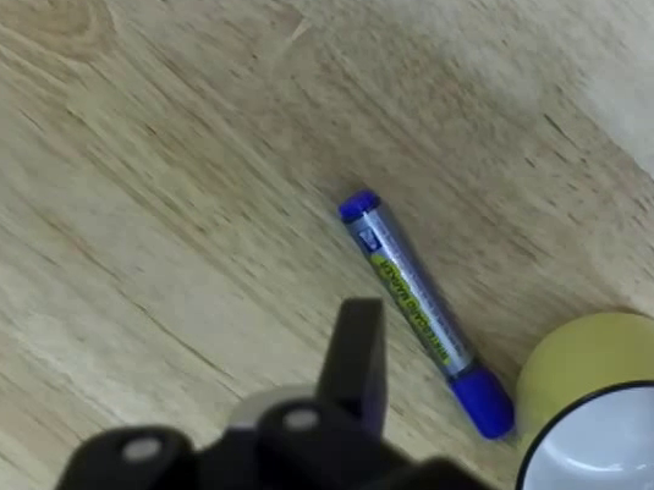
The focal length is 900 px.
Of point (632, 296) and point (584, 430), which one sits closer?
point (584, 430)

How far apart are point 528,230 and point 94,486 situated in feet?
0.998

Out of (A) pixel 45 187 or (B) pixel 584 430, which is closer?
(B) pixel 584 430

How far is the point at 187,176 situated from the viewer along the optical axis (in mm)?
400

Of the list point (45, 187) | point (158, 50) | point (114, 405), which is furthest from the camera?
point (114, 405)

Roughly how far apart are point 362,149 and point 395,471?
0.961ft

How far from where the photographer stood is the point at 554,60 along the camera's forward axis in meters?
0.362

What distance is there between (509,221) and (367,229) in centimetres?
6.3

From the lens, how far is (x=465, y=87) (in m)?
0.371

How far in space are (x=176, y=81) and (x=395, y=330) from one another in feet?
0.472

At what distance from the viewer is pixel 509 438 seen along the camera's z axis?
41.9cm

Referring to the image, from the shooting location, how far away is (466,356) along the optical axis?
39.3cm

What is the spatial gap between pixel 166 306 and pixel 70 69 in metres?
0.110

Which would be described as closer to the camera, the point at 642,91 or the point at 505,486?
the point at 642,91

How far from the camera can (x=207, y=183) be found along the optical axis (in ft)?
1.312

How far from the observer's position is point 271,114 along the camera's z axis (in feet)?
1.267

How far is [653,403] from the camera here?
35.3 centimetres

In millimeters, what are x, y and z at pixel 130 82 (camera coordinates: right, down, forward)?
(-81, -68, 390)

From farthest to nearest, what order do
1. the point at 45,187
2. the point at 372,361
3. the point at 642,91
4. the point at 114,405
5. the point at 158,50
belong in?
the point at 114,405, the point at 45,187, the point at 158,50, the point at 642,91, the point at 372,361

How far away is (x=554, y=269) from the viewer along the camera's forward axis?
1.279ft

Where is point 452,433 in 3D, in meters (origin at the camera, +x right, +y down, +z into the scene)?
(0.060, 0.089, 0.422)

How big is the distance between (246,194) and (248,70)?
54mm

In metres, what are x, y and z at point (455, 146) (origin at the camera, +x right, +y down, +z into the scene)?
(0.055, -0.042, 0.379)
